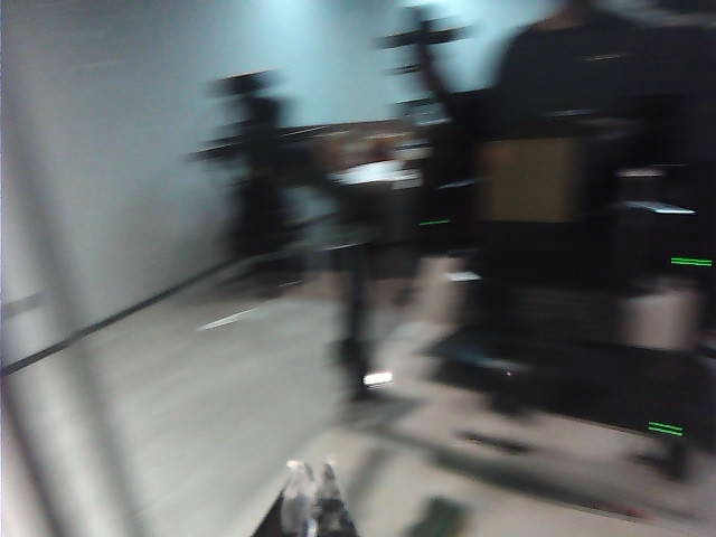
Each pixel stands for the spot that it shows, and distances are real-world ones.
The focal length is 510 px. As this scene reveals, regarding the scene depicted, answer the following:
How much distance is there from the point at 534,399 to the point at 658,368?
0.940 feet

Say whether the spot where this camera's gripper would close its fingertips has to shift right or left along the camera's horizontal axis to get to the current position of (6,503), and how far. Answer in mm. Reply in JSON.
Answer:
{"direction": "left", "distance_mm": 603}

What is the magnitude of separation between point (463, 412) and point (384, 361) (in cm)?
28.1

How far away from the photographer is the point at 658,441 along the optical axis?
92.9 cm

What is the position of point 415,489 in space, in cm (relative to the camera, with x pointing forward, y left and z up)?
(93.6, -9.4, -40.8)

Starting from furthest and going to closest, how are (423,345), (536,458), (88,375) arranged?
(423,345), (536,458), (88,375)

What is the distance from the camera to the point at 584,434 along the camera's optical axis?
973mm

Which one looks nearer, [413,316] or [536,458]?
[536,458]

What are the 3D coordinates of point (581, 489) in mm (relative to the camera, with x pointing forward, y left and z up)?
(869, -368, -378)

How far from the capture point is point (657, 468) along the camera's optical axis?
879 millimetres

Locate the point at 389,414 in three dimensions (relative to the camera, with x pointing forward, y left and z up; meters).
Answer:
(1.110, -0.055, -0.322)

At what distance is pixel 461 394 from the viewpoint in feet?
3.708

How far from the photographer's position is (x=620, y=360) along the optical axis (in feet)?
3.662

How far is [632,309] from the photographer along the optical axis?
1.231m

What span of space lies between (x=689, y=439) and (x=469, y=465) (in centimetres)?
39.0

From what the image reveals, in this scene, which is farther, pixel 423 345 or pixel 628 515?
pixel 423 345

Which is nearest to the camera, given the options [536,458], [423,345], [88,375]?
[88,375]

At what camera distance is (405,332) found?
4.634 feet

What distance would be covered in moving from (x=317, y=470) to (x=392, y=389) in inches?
10.37

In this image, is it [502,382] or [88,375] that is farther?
[502,382]

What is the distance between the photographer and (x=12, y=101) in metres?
0.586

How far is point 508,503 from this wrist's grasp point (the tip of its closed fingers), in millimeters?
907

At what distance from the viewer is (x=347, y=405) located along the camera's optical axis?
115.7cm

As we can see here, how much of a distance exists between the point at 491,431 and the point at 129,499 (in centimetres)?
65.5

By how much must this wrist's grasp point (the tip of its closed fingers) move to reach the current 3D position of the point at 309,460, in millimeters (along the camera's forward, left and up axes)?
(950, 104, -360)

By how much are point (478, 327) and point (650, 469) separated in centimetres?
54.9
